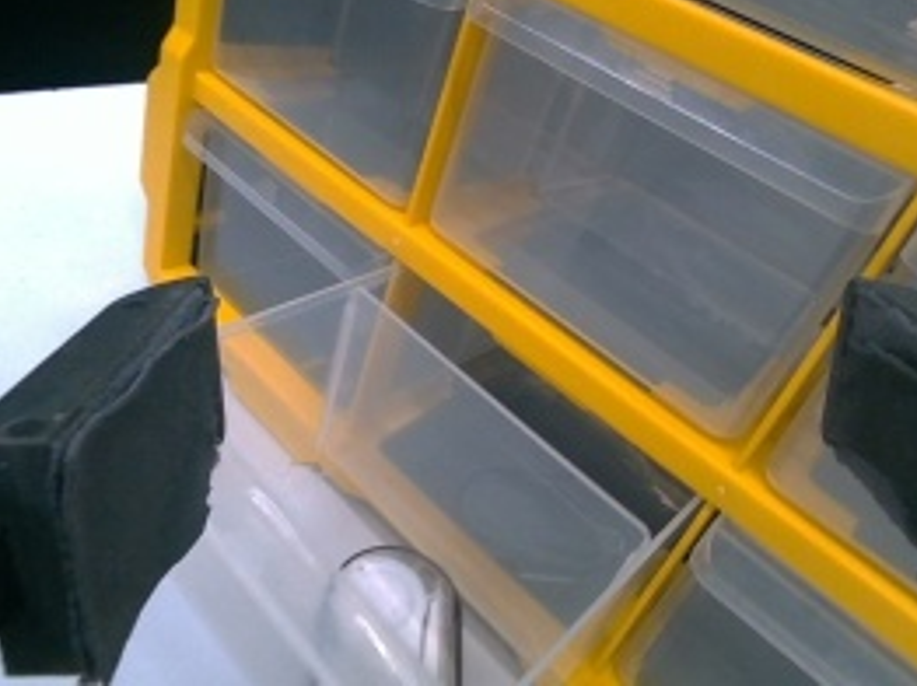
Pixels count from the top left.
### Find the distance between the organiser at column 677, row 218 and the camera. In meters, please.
Close to 0.190 meters.

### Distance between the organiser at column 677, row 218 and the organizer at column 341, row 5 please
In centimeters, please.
Roughly 13.0 centimeters.

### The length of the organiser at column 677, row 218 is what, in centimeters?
It's 10.9 centimeters long.

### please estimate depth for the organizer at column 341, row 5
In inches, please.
About 9.7 inches.

